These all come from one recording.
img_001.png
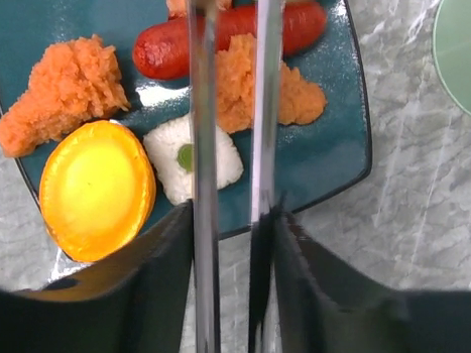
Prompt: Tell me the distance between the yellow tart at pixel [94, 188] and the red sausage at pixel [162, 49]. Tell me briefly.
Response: Roughly 7.2 cm.

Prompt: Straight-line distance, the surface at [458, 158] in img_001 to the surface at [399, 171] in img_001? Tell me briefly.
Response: Close to 3.8 cm.

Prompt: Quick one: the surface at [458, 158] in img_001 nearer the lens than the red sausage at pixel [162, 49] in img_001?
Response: No.

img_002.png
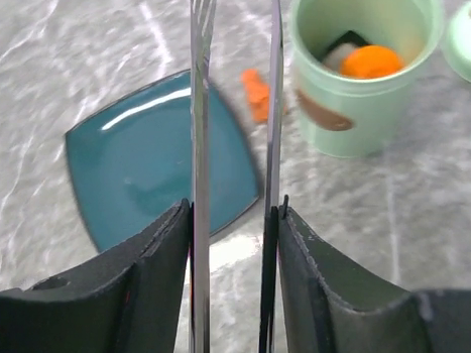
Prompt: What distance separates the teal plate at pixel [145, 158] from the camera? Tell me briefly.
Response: I'd say 42.5 cm.

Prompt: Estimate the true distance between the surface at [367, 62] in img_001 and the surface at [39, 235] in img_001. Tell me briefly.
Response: Roughly 21.4 cm.

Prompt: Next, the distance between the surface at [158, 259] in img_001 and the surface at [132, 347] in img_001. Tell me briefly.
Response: Roughly 2.3 cm.

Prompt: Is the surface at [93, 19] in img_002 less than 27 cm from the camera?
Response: No.

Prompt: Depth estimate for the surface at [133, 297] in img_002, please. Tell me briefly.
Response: It's roughly 8.0 cm from the lens.

